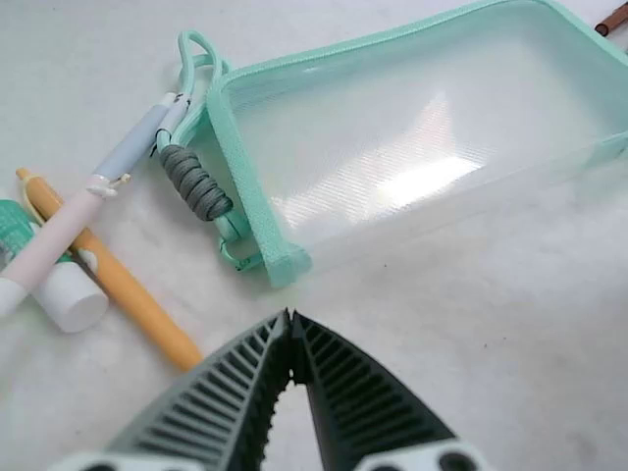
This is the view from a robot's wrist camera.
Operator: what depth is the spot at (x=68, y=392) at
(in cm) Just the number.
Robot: 17.2
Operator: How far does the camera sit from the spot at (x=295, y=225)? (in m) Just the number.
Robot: 0.207
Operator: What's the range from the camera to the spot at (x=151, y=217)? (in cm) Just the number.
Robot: 21.4
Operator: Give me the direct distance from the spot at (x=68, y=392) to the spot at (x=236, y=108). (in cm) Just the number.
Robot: 15.5
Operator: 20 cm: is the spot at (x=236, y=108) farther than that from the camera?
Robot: yes
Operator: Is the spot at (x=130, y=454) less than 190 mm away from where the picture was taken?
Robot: yes
